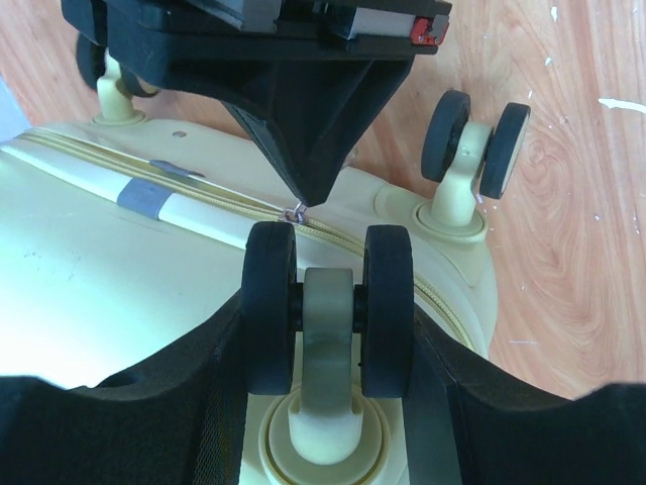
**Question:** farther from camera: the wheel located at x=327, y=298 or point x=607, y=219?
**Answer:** Point x=607, y=219 lies farther out.

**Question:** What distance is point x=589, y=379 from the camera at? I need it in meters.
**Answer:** Close to 0.343 m.

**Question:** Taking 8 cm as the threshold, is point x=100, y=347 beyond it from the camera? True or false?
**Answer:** True

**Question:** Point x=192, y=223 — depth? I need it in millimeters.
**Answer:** Maybe 225 mm.

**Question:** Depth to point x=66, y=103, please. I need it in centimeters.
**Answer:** The depth is 49.3 cm.

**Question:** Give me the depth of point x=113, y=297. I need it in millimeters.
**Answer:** Looks like 201 mm.

